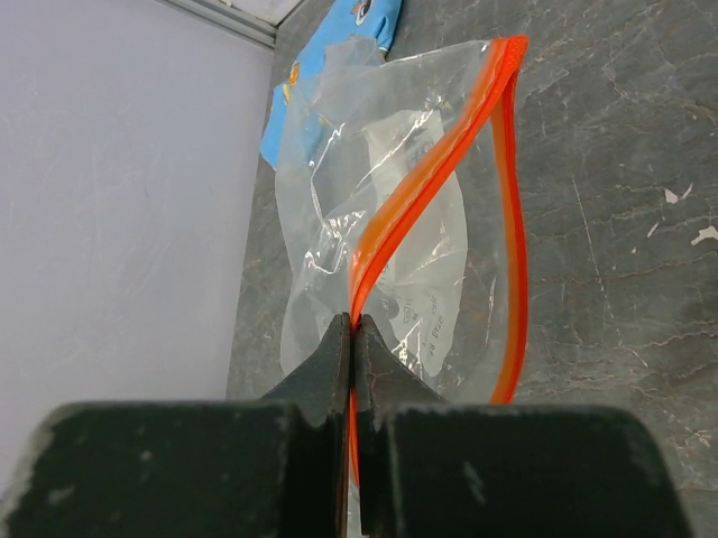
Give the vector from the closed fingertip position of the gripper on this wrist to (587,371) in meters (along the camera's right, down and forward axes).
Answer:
(0.124, 0.037, 0.084)

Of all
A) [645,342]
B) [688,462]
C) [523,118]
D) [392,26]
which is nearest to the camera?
[688,462]

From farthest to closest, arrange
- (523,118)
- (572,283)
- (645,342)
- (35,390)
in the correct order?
(35,390) → (523,118) → (572,283) → (645,342)

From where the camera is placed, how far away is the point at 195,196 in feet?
2.353

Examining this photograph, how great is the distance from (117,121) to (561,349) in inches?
26.76

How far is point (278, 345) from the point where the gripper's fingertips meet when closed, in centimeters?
41.4

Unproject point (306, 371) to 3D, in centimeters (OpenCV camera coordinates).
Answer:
(-1.1, 2.2, 9.4)

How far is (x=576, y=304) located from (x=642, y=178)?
0.240ft

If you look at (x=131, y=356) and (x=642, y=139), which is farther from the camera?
(x=131, y=356)

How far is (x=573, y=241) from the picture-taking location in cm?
24.8

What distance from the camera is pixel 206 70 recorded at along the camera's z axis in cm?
71.9

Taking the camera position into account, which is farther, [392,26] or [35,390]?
[35,390]

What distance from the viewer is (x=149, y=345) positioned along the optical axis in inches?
27.03

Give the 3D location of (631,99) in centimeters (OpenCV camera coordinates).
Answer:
(14.6, -9.2, 23.3)

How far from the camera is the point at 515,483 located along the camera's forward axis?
3.1 cm

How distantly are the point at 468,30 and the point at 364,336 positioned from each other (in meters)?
0.315

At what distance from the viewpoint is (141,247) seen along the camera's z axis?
0.676 metres

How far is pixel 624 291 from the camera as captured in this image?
0.732 feet

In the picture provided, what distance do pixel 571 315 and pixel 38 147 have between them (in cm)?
69.2

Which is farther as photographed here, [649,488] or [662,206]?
[662,206]

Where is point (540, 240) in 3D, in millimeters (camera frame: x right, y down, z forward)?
(111, -18, 267)

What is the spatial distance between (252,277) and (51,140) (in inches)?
13.29

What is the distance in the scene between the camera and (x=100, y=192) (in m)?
0.642

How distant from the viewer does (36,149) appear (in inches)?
23.54

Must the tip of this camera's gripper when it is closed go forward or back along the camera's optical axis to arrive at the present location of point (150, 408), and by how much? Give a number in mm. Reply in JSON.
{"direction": "back", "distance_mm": 115}

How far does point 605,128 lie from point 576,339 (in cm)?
11.9

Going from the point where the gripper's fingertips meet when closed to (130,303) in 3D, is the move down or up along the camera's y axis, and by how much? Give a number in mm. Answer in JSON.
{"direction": "down", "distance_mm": 34}
